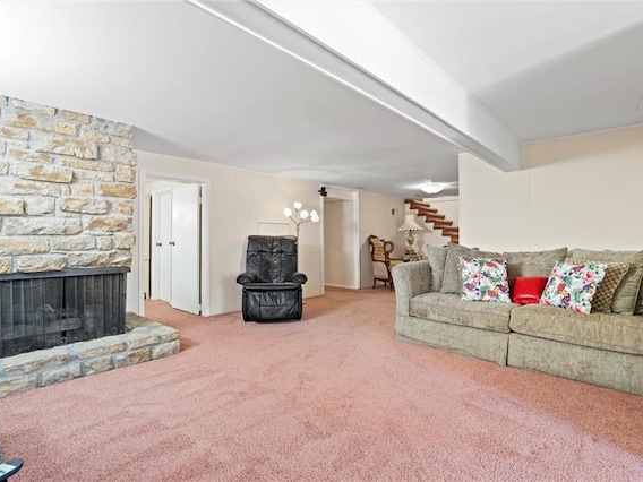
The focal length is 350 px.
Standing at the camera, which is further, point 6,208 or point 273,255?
point 273,255

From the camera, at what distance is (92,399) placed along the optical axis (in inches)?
92.1

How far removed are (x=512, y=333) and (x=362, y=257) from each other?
470 cm

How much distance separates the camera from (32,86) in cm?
253

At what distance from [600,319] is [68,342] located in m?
4.03

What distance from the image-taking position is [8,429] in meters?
1.98

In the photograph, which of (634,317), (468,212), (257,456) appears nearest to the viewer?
(257,456)

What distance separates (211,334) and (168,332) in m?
0.71

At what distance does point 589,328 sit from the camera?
241cm

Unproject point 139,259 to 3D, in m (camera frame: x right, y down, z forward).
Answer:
(-2.09, 0.22, 4.18)

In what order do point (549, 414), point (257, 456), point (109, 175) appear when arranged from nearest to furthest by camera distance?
1. point (257, 456)
2. point (549, 414)
3. point (109, 175)

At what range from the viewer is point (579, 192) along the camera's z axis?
11.8 ft

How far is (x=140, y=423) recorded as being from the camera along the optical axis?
2.02m

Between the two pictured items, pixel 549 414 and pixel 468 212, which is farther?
pixel 468 212

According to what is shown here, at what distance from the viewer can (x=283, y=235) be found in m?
5.65

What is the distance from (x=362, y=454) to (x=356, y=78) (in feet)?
5.93

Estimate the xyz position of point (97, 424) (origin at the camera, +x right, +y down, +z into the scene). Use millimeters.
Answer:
(-1237, 1021, 2018)

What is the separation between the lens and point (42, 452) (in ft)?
5.80

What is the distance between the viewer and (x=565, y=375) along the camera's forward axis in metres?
2.48

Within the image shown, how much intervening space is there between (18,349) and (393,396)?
2749 millimetres

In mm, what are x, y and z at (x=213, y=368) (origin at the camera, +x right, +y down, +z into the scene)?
(-855, 1013, 2852)

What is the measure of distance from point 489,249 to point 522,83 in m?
2.24

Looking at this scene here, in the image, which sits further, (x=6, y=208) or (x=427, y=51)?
(x=6, y=208)
